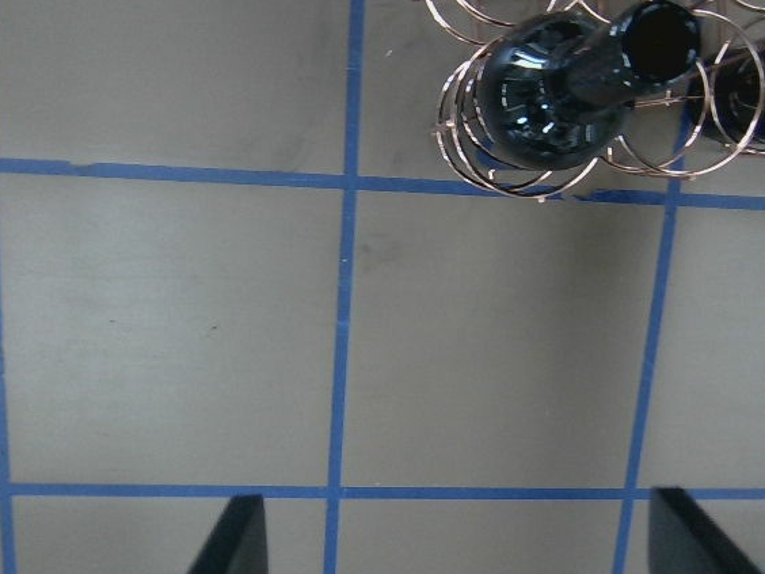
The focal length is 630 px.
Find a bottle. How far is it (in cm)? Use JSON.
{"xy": [560, 83], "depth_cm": 25.3}
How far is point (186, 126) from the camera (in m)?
0.428
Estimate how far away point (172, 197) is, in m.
0.436
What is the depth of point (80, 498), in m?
0.474
